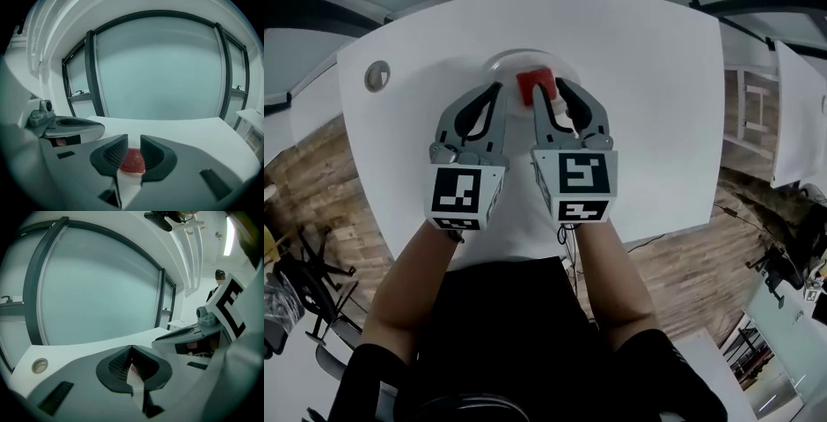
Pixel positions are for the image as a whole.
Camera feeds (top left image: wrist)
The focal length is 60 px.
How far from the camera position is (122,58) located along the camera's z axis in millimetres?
543

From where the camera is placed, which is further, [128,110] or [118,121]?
[128,110]

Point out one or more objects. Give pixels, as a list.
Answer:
- meat (132, 161)
- plate (128, 183)

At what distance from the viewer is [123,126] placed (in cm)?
30.7

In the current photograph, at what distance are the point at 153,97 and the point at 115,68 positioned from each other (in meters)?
0.51

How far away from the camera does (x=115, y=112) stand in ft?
2.59

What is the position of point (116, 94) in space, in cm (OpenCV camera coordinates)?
(-19.6, -12.4, 70.1)

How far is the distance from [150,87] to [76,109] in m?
1.43

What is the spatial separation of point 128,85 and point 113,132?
1.618ft

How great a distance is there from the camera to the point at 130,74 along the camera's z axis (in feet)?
1.93

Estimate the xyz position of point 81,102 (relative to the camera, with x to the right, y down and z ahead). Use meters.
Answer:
(-0.909, -0.043, 0.895)

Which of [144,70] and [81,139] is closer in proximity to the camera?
[81,139]

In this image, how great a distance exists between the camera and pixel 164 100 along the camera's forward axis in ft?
1.94

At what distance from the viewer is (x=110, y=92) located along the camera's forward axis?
28.05 inches

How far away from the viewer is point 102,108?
777 millimetres

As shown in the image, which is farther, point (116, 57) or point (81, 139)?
point (116, 57)

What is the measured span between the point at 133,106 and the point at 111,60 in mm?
572

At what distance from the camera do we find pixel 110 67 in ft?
1.98
